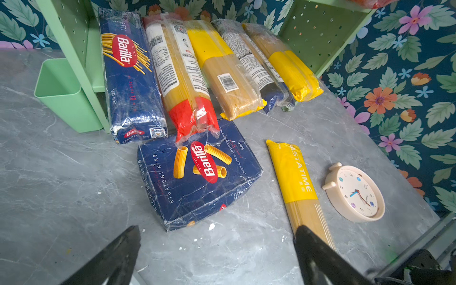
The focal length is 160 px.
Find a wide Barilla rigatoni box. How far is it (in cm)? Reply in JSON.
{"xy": [197, 177], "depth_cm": 27.9}
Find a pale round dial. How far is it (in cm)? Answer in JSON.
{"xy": [357, 191], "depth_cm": 38.4}
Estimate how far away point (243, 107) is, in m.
0.26
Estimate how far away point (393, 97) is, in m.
0.54
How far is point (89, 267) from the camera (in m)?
0.06
